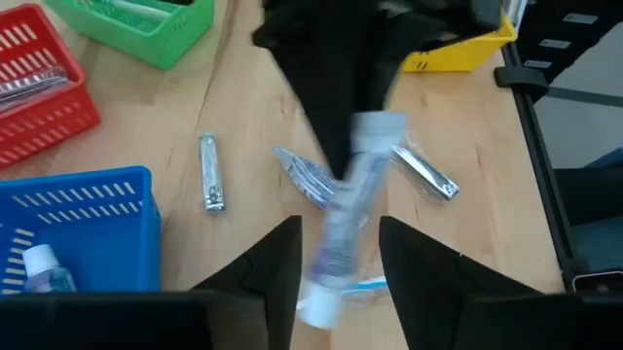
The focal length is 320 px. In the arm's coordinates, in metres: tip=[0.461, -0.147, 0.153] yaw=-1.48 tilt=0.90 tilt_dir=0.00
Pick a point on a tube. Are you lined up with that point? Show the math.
Tube: at (347, 219)
Where the gripper would land, going straight down: (329, 259)
Error right in the picture ≈ 0.006 m
Error up in the picture ≈ 0.015 m
Picture right, in the arm's axes = (cos(yaw), sin(yaw)) = (cos(-1.48), sin(-1.48)) = (0.091, -0.996)
Picture up, in the arm's axes = (-sin(yaw), cos(yaw)) = (0.996, 0.091)
Move = error right × picture right + error up × picture up = 0.006 × (0.091, -0.996) + 0.015 × (0.996, 0.091) = (0.015, -0.005) m
Goal = tip + move = (0.461, -0.147) + (0.015, -0.005) = (0.476, -0.152) m
Length of the move = √(0.015² + (-0.005)²) = 0.016 m
Lined up (within 0.02 m)? 0.016 < 0.02, so yes
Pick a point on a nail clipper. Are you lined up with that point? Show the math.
Nail clipper: at (210, 185)
Where the gripper would land, going straight down: (329, 259)
Error right in the picture ≈ -0.083 m
Error up in the picture ≈ 0.090 m
Picture right, in the arm's axes = (cos(yaw), sin(yaw)) = (cos(-1.48), sin(-1.48)) = (0.091, -0.996)
Picture up, in the arm's axes = (-sin(yaw), cos(yaw)) = (0.996, 0.091)
Move = error right × picture right + error up × picture up = -0.083 × (0.091, -0.996) + 0.090 × (0.996, 0.091) = (0.082, 0.091) m
Goal = tip + move = (0.461, -0.147) + (0.082, 0.091) = (0.543, -0.056) m
Length of the move = √(0.082² + 0.091²) = 0.122 m
Lined up (within 0.02 m)? 0.122 ≥ 0.02, so no
